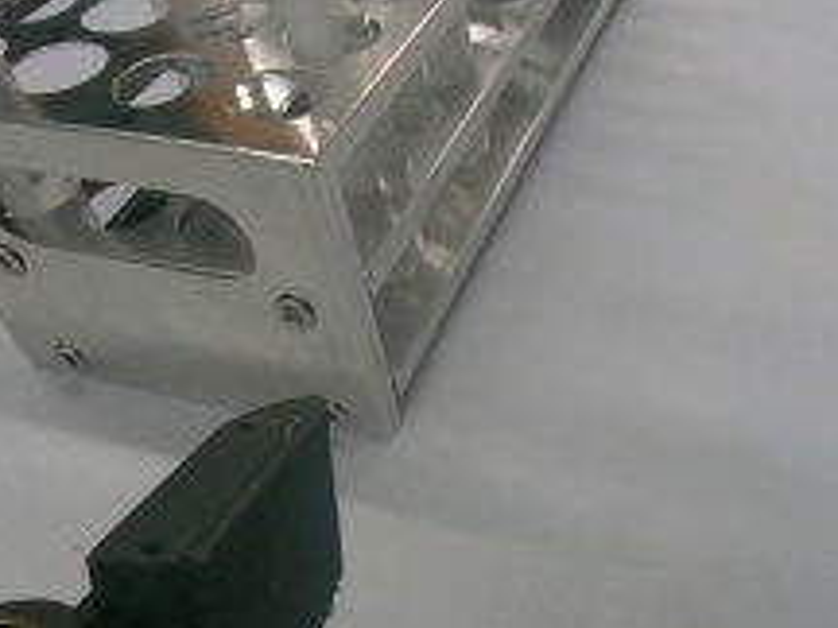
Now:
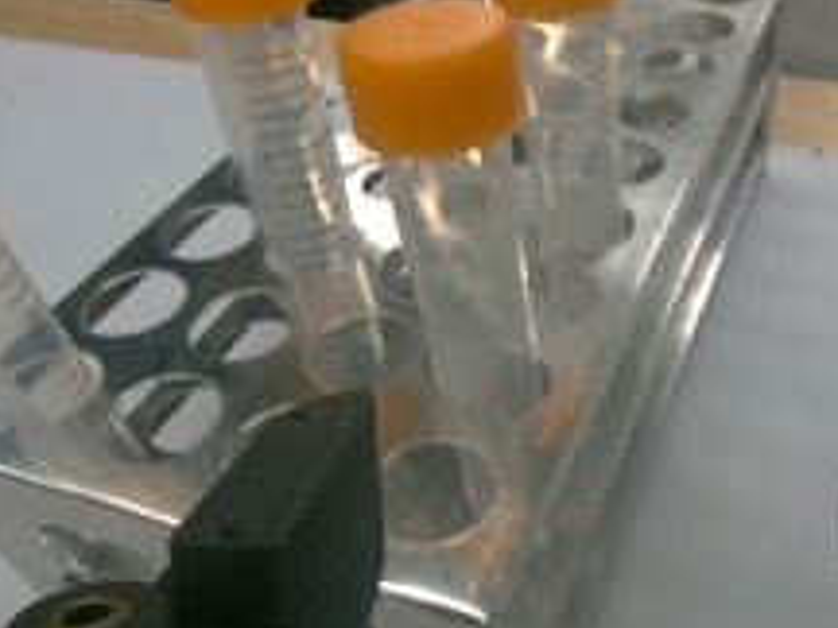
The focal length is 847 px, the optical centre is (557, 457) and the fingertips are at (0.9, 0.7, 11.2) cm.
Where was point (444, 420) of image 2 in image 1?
[288, 47]
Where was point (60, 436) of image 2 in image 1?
out of view
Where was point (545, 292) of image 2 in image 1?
out of view
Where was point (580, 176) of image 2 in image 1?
out of view
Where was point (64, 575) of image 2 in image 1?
out of view
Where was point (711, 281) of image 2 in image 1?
[573, 63]
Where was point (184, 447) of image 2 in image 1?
[75, 83]
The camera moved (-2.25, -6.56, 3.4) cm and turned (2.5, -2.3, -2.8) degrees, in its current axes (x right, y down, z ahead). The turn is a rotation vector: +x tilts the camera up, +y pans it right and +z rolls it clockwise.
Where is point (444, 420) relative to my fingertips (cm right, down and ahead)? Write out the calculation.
Match in image 1: (288, 47)
Lens distortion: small
With the camera's turn undone = (288, 47) rotated by (-2.5, 2.3, 2.8) degrees = (349, 85)
Shift in y = 85 - 420 = -335 px
Pixels from centre = 85 - 457 = -372 px
Depth = (focal length × move down - pixels from centre × move ahead) / shift = (847 × (-6.56) - (-372) × 3.4) / (-335) = (-5556.32 - (-1264.8)) / (-335) = -4291.52 / (-335) = 12.8 cm
Right of the camera = (x - centre x) × depth / focal length = (444 - 557) × 12.8 / 847 = -1.7 cm
Down from the camera = (y - centre y) × depth / focal length = (420 - 457) × 12.8 / 847 = -0.6 cm
From the fingertips = (right, down, depth) - fingertips = (-1.7, -0.6, 12.8) - (0.9, 0.7, 11.2) = (-2.6, -1.3, 1.6) cm
If I closed now, would that point be between the fingertips? no
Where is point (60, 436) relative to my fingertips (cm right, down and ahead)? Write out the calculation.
Match in image 1: out of view, so can't triangulate
Estimated depth ≈ 13.1 cm
Right of the camera = (x - centre x) × depth / focal length = (60 - 557) × 13.1 / 847 = -7.7 cm
Down from the camera = (y - centre y) × depth / focal length = (436 - 457) × 13.1 / 847 = -0.3 cm
From the fingertips = (right, down, depth) - fingertips = (-7.7, -0.3, 13.1) - (0.9, 0.7, 11.2) = (-8.6, -1.0, 1.9) cm
If I closed now, would that point be between the fingertips? no
